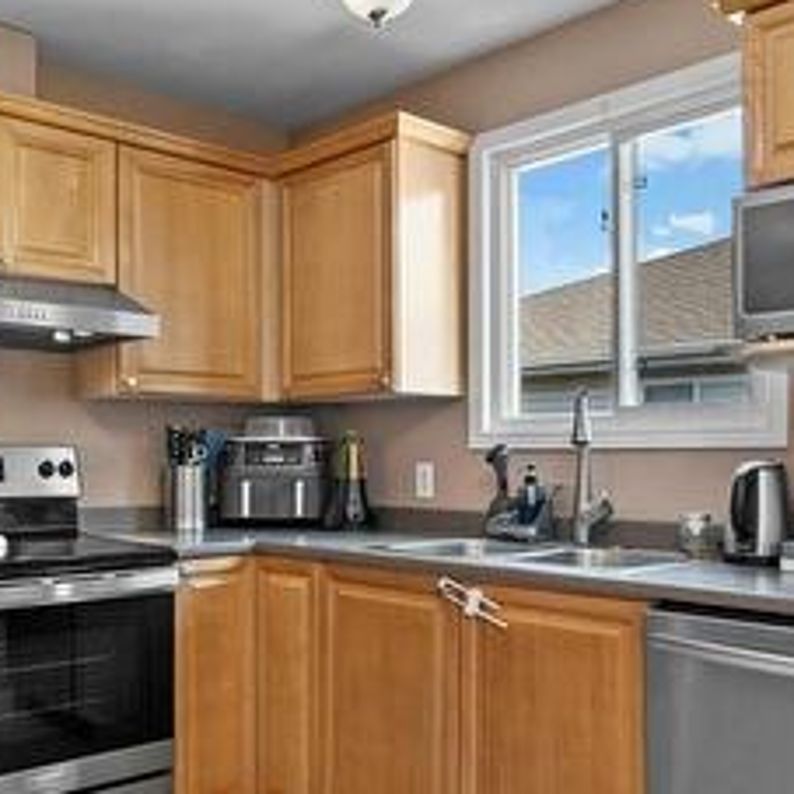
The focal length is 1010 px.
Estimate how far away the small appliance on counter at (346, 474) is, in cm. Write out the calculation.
Opposite edges: (349, 431), (349, 529)
Physical size ≈ 34.1 cm
Size in pixels = 529 − 431 = 98 px
Depth = focal length × physical size / size in pixels = 1010 × 34.1 / 98 = 351.4 cm
